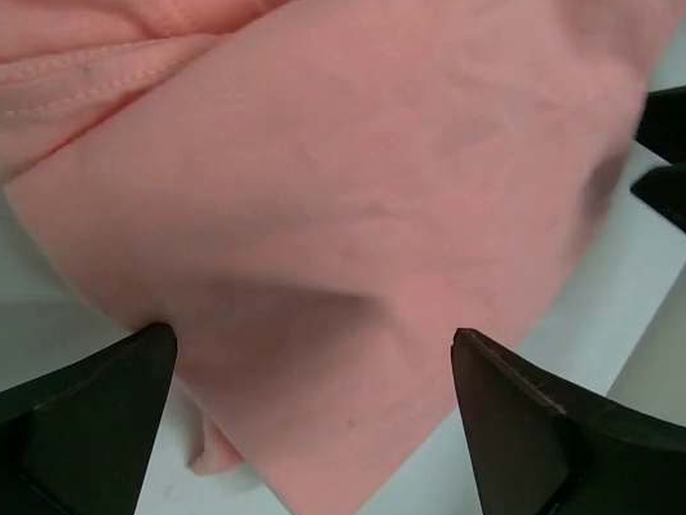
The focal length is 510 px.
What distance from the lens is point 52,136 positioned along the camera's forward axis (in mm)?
113

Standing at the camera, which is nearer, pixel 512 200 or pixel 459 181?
pixel 459 181

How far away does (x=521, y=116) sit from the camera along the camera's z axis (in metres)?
0.18

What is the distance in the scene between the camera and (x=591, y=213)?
0.831 ft

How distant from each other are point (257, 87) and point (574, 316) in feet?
1.32

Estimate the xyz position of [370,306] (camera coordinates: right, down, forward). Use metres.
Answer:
(0.009, 0.017, 0.176)

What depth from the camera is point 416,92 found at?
152 millimetres

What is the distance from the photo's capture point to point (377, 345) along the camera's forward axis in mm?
184

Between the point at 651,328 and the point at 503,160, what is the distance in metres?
0.61

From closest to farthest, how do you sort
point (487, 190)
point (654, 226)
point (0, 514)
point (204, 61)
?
point (0, 514)
point (204, 61)
point (487, 190)
point (654, 226)

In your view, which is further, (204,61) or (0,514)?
(204,61)

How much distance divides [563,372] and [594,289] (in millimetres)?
104

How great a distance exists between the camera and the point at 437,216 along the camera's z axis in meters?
0.18

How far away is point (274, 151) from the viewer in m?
0.13

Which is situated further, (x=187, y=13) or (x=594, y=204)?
(x=594, y=204)

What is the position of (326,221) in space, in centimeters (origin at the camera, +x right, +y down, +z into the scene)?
(-0.5, -1.1, 15.0)

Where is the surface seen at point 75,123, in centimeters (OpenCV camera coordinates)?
(-6.0, -3.0, 11.4)

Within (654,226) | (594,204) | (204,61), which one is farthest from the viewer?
(654,226)

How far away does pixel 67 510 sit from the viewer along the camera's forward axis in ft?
0.29

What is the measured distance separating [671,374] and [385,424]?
63.2 centimetres

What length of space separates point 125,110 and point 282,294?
0.222 ft

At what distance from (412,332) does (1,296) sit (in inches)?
5.23

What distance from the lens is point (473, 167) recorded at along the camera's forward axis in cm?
18.1
